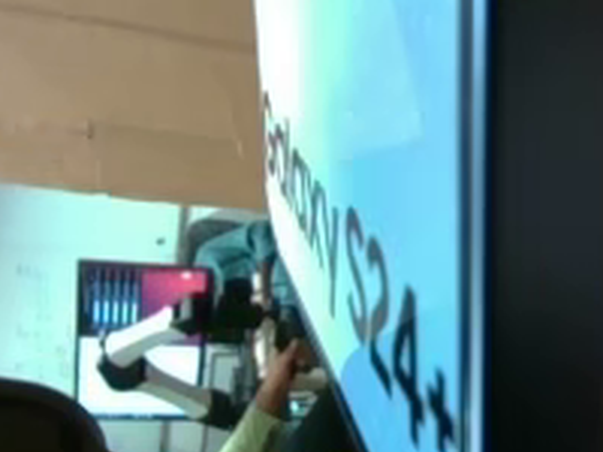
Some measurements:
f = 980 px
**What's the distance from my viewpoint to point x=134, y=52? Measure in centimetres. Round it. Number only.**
83

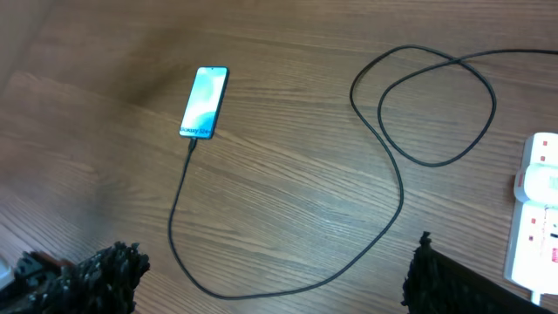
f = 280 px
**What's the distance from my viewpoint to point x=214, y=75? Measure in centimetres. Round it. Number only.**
59

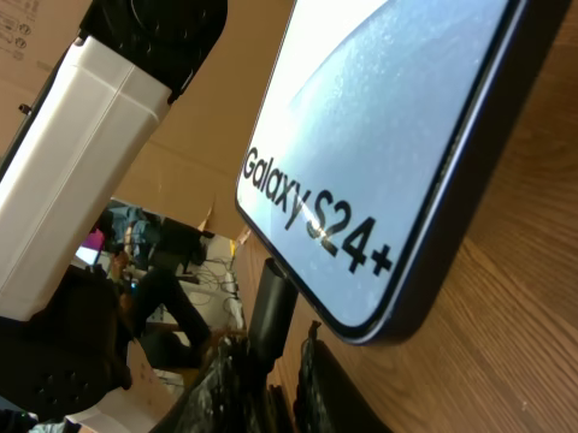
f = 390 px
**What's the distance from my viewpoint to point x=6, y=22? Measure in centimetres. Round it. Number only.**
63

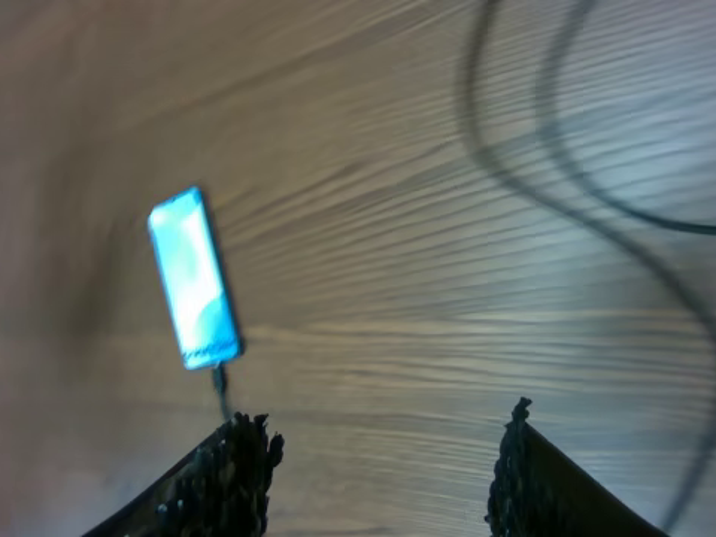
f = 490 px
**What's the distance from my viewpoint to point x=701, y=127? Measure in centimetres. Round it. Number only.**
25

